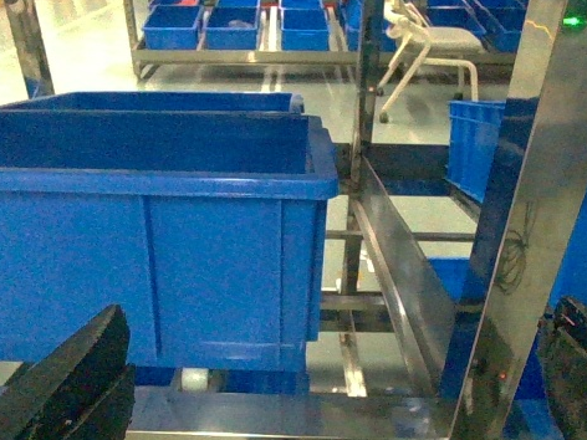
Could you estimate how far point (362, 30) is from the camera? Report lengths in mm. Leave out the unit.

935

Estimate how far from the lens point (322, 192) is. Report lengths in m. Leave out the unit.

0.351

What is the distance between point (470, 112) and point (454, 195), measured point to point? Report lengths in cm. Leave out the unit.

16.7

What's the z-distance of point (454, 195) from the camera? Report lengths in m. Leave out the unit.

1.000

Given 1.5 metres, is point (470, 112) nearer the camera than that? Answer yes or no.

yes

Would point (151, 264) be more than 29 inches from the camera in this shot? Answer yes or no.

no

